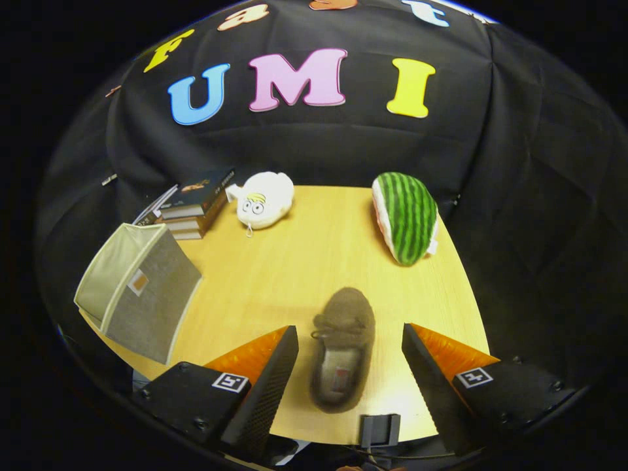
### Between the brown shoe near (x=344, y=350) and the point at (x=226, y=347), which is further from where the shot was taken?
It's the point at (x=226, y=347).

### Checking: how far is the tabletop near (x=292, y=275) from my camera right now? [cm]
The depth is 43.6 cm.

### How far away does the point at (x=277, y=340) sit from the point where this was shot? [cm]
About 12.0 cm.

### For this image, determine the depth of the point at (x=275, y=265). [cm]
It's roughly 46.5 cm from the lens.

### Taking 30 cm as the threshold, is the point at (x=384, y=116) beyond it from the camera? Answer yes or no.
yes

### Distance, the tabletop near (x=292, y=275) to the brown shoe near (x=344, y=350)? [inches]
approx 8.7 in

